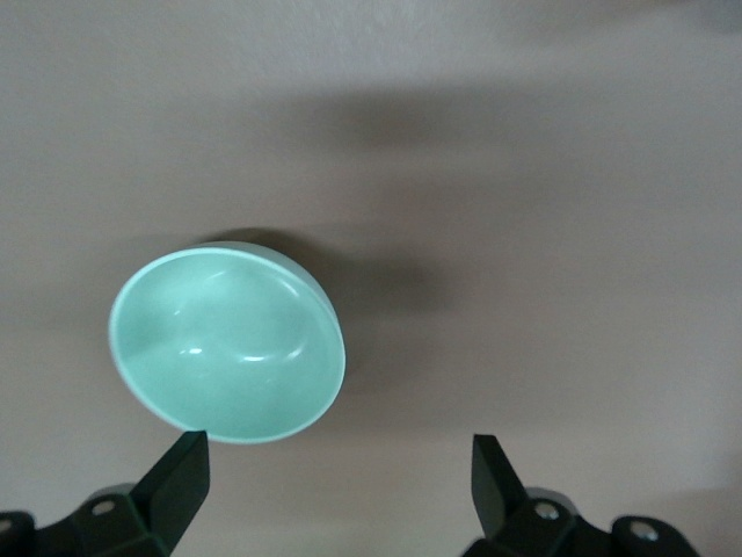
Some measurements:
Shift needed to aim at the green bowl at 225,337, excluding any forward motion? 9.1 centimeters to the left, 0.3 centimeters up
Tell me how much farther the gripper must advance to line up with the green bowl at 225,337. 15.0 centimeters
